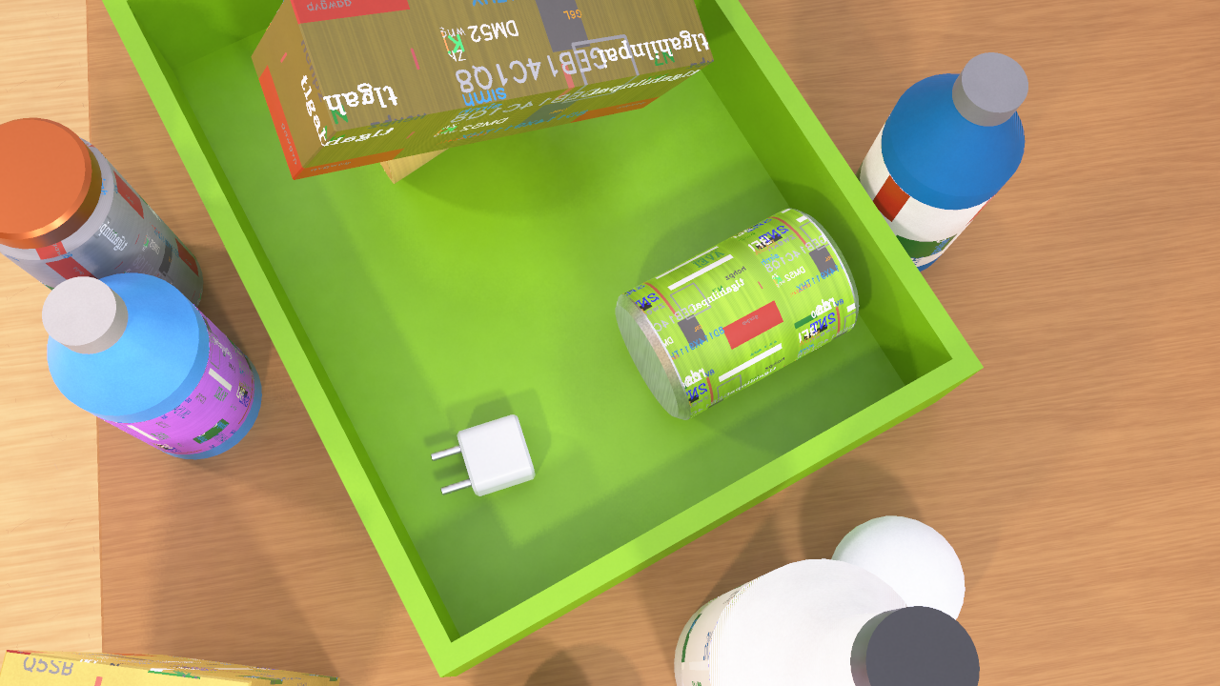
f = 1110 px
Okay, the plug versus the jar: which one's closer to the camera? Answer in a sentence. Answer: Of the plug and the jar, the one in front from the camera's view is the jar.
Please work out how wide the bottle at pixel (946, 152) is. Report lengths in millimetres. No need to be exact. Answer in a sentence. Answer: Measured across, the bottle at pixel (946, 152) comes to 64 millimetres.
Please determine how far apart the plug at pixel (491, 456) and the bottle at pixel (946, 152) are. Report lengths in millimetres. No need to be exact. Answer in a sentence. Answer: The real-world distance between the plug at pixel (491, 456) and the bottle at pixel (946, 152) is approximately 270 millimetres.
